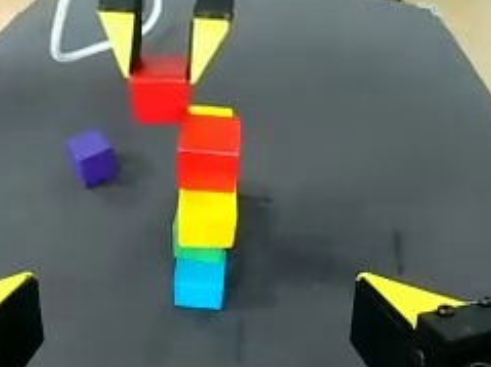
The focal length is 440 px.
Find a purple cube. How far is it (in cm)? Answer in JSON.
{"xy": [91, 152], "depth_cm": 33.6}
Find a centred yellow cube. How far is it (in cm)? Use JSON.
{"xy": [206, 214], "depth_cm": 22.6}
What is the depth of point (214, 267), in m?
0.252
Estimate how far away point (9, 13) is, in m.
2.363
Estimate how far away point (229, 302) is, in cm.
27.0
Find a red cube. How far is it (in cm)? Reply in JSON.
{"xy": [161, 83], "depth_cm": 23.1}
